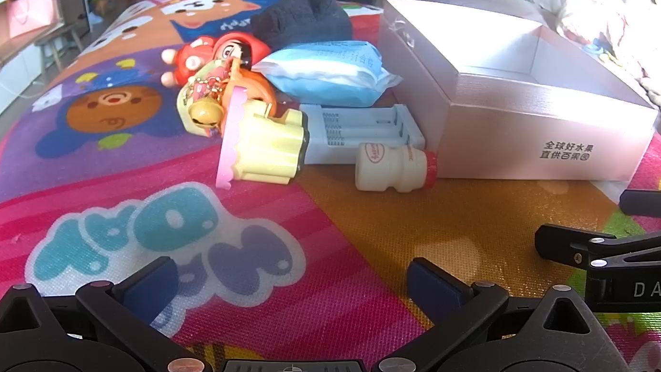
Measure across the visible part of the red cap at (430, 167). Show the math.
True span: about 2.0 cm
Edges: (429, 188), (431, 151)
Apparent span = sqrt((431 - 429)^2 + (188 - 151)^2) = 37 px
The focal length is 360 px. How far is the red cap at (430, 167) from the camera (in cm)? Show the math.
Depth = focal length * true span / apparent span = 360 * 2.0 / 37 = 19.5 cm
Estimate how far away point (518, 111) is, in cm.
17.5
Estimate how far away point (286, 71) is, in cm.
20.0
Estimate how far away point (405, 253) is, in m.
0.161
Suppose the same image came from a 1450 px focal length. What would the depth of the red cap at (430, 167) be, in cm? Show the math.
Depth = focal length * true span / apparent span = 1450 * 2.0 / 37 = 78.4 cm
